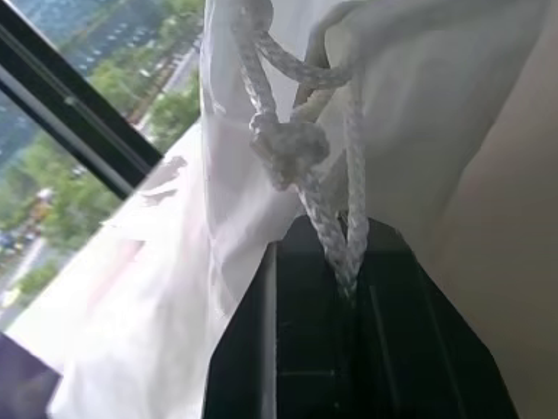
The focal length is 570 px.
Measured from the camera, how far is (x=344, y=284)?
74 mm

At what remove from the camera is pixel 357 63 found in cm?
8.9

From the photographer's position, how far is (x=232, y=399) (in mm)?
62

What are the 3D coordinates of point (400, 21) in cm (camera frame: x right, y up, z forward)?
(1.9, 3.0, 9.0)

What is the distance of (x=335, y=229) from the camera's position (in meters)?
0.078

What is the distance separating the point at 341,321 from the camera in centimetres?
6.7

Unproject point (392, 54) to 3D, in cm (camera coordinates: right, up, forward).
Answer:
(1.8, 2.5, 9.2)

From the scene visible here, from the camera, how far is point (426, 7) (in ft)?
0.300

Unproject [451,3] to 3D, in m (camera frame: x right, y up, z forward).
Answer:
(0.028, 0.034, 0.093)

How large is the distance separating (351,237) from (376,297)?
11mm

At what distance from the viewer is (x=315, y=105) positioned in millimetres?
89

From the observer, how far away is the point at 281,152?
0.083 m

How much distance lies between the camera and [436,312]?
0.223 ft
